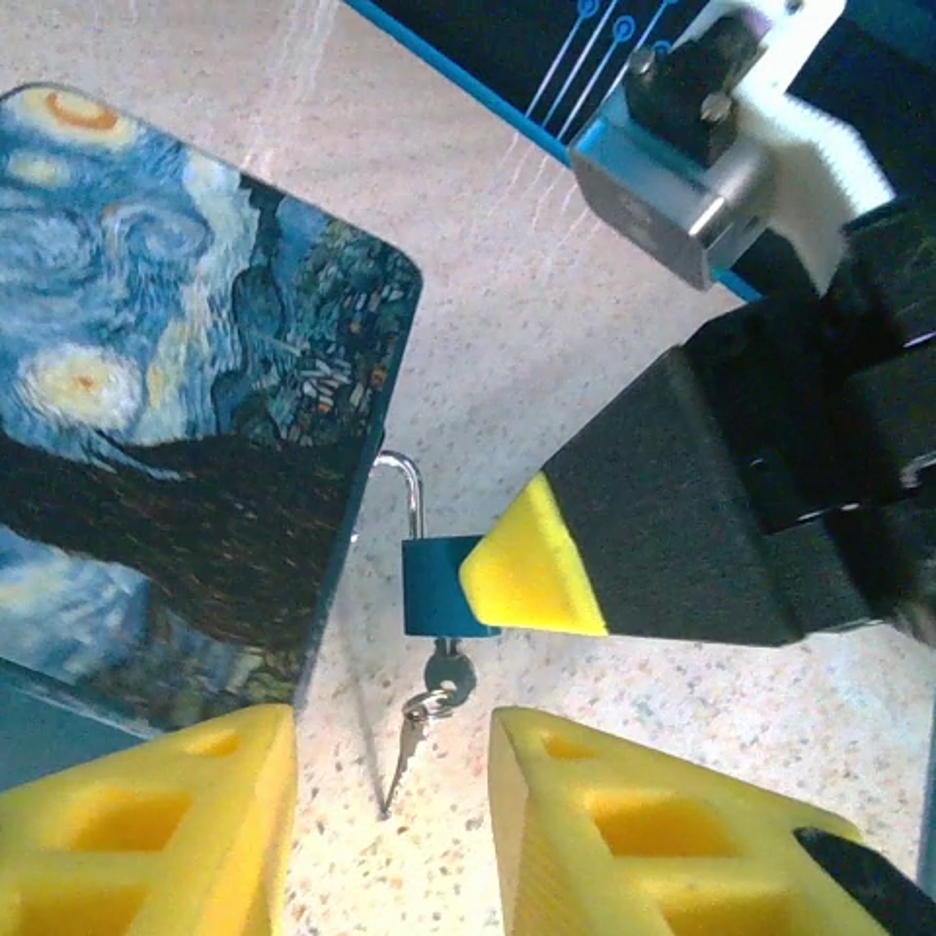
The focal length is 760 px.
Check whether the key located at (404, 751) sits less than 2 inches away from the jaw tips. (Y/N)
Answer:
N
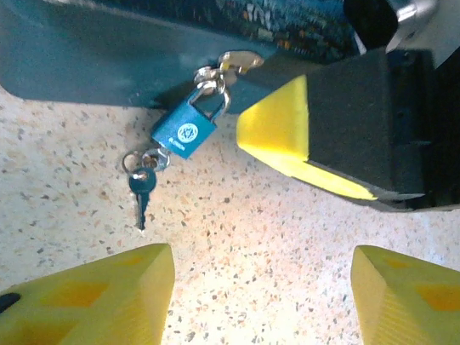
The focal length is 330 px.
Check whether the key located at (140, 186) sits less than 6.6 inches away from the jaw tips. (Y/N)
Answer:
Y
